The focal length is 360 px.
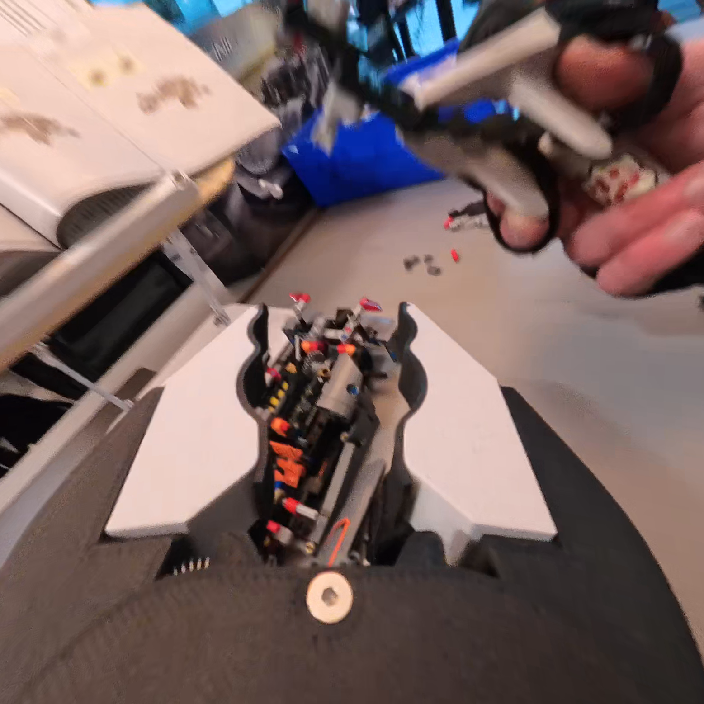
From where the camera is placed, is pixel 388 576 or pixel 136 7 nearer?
pixel 388 576

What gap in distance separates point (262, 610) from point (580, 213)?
22.2 cm

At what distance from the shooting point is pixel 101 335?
42.84 inches

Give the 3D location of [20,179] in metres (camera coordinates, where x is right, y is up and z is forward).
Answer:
(-0.227, 0.118, 0.234)

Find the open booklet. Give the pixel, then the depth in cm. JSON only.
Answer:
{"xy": [54, 98], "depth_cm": 27.6}

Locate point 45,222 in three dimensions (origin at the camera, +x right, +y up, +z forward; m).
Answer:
(-0.211, 0.090, 0.237)

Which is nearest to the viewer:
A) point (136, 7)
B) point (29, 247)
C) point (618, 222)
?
point (618, 222)

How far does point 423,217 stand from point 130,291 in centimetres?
108.5

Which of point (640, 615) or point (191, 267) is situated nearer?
point (640, 615)

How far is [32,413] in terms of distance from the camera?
1.509 m

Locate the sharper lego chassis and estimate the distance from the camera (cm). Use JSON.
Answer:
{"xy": [317, 418], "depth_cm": 26.8}

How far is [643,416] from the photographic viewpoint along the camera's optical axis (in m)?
0.212

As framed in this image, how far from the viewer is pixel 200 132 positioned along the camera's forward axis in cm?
31.7

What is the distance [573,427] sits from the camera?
0.222 meters

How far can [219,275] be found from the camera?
0.521 m

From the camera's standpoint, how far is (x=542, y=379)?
249mm

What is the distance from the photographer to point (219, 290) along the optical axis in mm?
539

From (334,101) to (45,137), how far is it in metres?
0.258

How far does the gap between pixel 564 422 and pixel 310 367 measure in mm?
185
